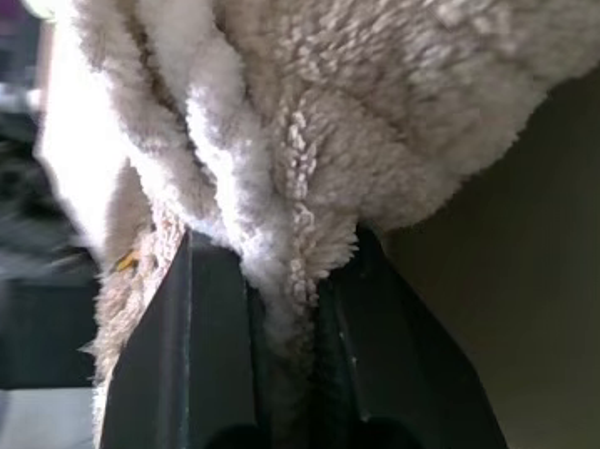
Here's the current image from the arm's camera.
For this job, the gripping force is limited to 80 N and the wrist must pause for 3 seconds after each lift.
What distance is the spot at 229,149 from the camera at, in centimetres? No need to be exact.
The depth is 7 centimeters.
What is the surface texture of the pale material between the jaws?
Fluffy, with a tufted pile
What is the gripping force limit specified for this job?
80 N
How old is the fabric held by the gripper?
The age of the fabric cannot be determined from the photo.
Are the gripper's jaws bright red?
No, the gripper's jaws are black.
